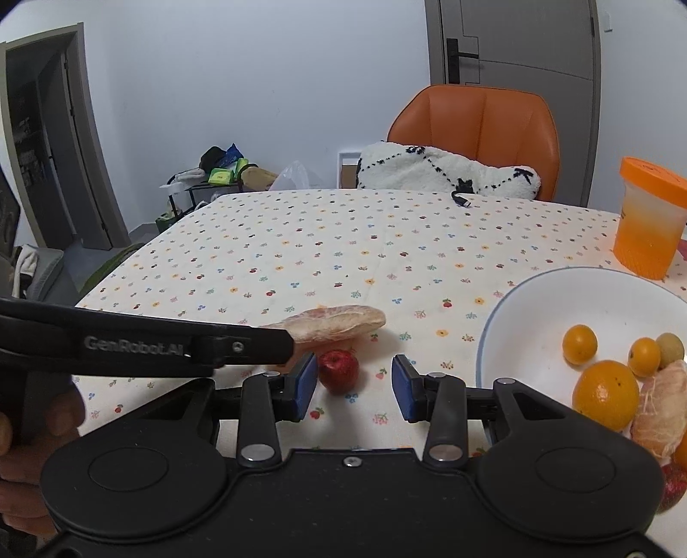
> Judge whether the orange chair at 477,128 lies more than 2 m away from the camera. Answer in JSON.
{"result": false}
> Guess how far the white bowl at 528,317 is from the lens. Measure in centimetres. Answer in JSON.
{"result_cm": 16.8}
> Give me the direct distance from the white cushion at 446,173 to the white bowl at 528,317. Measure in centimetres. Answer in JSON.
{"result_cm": 61.1}
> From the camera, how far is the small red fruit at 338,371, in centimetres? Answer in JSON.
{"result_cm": 16.5}
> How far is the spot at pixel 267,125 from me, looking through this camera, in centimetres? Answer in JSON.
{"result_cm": 159.2}
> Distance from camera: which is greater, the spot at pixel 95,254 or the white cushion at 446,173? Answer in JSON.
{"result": "spot at pixel 95,254"}
